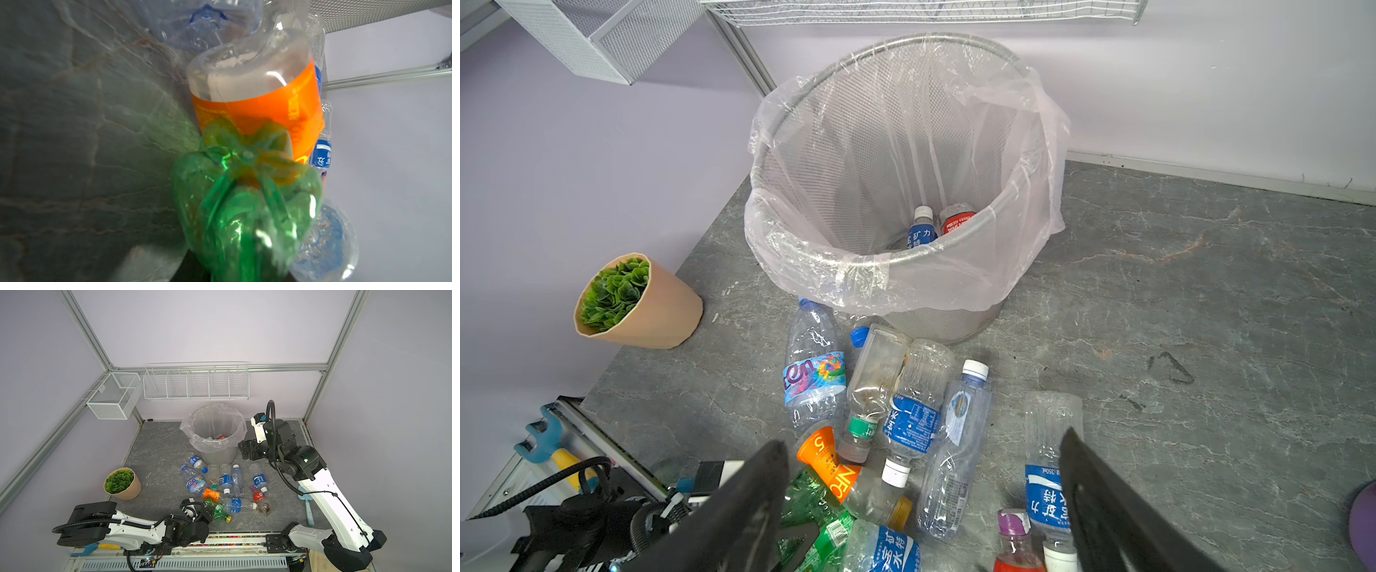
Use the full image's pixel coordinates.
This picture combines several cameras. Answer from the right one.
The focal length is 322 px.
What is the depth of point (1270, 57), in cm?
38.3
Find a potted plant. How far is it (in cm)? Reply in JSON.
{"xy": [628, 302], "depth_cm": 50.6}
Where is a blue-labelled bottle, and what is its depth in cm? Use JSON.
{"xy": [920, 229], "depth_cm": 49.9}
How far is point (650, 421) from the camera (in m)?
0.534
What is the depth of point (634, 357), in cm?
59.8
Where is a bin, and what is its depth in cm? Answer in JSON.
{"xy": [891, 257], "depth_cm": 22.2}
